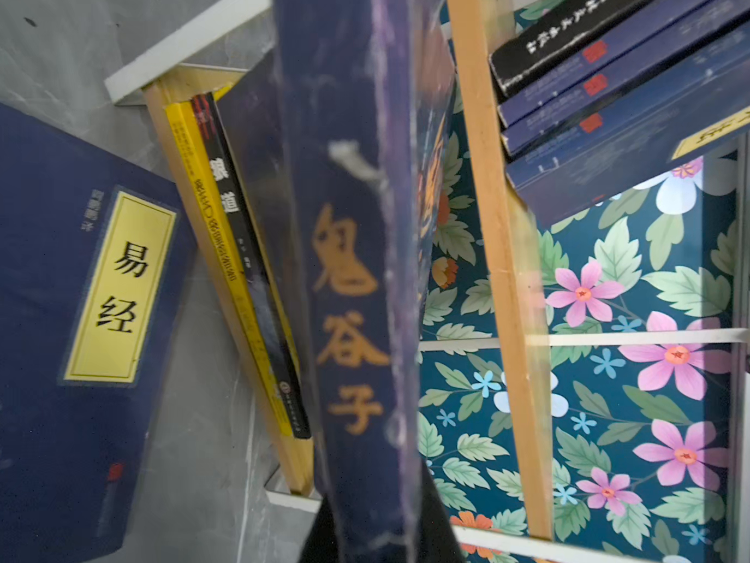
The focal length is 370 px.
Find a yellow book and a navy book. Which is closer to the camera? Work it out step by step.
Yellow book: pixel (180, 111), depth ≈ 19.8 cm
Navy book: pixel (12, 248), depth ≈ 16.0 cm
Comparison: 16.0 < 19.8
Closer: navy book
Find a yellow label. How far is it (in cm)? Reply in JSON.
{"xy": [129, 266], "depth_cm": 19.9}
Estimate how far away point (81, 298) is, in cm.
18.0
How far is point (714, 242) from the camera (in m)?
0.359
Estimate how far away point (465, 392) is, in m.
0.516
